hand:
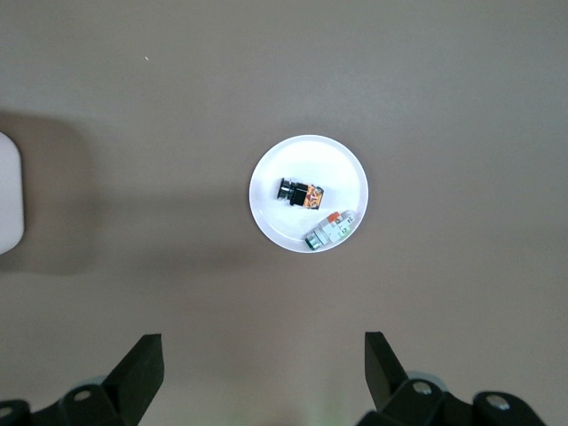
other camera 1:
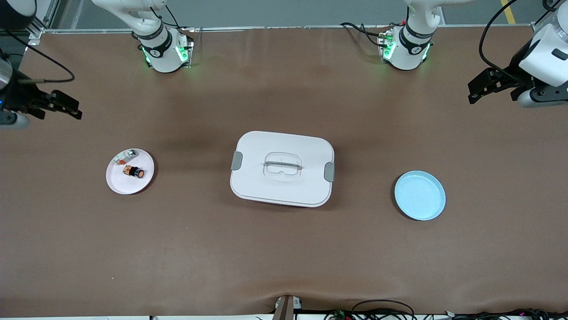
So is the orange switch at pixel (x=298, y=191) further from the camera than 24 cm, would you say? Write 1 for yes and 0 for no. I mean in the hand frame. 1
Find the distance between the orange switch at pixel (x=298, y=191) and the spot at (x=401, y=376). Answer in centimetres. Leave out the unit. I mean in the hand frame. 42.0
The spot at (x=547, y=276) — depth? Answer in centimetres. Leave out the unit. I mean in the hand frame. 57.9
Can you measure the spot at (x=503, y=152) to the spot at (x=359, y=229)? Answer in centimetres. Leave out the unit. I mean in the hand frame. 25.7
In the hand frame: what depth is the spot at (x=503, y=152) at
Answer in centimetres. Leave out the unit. 53.8
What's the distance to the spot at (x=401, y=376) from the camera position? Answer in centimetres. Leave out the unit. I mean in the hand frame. 11.5
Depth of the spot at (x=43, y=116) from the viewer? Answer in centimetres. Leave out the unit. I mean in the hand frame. 52.7
